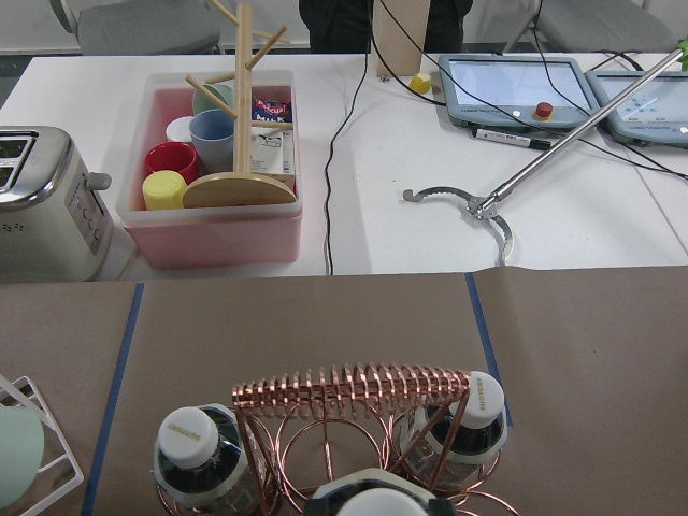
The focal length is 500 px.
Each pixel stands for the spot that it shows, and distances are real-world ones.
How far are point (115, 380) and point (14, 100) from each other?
2.507 ft

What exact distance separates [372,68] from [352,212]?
0.435 meters

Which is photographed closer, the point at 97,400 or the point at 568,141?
the point at 97,400

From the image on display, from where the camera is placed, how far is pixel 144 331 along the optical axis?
0.557 meters

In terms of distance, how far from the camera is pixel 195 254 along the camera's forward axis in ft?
2.322

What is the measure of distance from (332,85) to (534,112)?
0.408 m

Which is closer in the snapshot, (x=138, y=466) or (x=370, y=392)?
(x=370, y=392)

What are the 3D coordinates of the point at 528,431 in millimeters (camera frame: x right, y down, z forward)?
(184, 171, 500)

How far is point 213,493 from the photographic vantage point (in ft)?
1.043

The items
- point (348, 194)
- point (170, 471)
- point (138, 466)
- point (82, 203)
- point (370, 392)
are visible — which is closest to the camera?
point (370, 392)

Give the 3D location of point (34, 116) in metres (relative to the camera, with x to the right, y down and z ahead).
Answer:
(-0.594, -0.277, 0.956)

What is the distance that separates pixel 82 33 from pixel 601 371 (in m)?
1.876

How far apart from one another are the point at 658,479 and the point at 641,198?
0.546 metres

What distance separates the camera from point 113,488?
45.6 centimetres

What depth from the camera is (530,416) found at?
510mm

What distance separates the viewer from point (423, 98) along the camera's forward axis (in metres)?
1.027

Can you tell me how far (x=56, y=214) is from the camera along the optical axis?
60.1 cm

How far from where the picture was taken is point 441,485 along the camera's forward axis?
1.188ft

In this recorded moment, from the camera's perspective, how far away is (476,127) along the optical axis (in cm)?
95.1

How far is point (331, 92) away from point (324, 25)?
0.302 metres

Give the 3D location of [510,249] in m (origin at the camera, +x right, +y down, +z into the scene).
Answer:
(0.257, -0.017, 0.776)

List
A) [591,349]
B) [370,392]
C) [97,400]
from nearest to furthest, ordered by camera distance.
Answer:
[370,392] < [97,400] < [591,349]

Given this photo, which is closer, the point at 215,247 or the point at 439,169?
the point at 215,247
